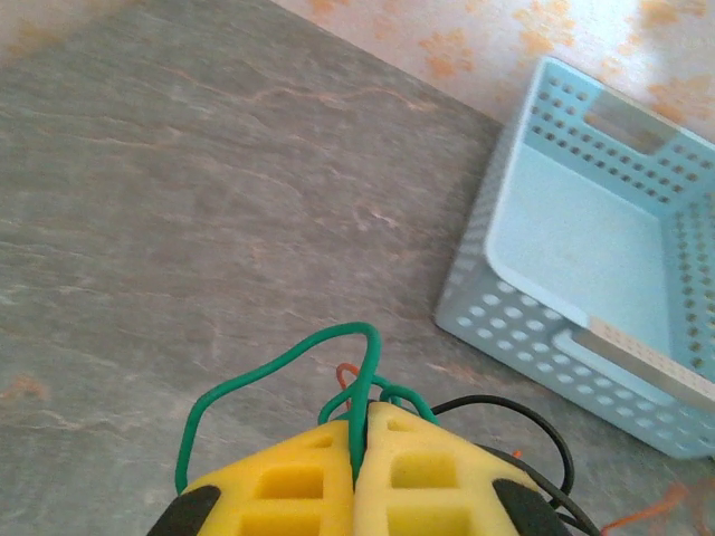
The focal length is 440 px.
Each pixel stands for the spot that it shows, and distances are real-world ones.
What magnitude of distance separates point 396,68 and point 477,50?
0.281ft

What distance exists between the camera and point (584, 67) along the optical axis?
412mm

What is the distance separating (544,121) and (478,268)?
0.275 meters

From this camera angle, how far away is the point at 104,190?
0.279 metres

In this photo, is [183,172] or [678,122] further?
[678,122]

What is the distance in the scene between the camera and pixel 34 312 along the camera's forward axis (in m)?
0.226

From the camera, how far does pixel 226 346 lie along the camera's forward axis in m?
0.247

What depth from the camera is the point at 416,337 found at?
0.289m

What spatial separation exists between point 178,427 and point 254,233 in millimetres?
130

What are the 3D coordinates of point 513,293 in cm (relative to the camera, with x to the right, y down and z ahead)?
(8.7, 1.3, 23.6)

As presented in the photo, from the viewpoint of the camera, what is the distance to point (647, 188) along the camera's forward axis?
0.440 metres

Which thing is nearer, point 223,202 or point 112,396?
point 112,396

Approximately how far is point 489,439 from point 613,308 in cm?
17.7

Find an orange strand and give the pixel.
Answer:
(649, 513)

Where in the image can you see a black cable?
(514, 405)

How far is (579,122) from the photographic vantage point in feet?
1.388

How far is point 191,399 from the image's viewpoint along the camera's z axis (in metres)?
0.226

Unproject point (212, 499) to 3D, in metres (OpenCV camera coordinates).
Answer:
(-0.020, 0.032, 0.061)

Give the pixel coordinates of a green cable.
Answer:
(335, 331)

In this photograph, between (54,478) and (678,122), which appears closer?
(54,478)
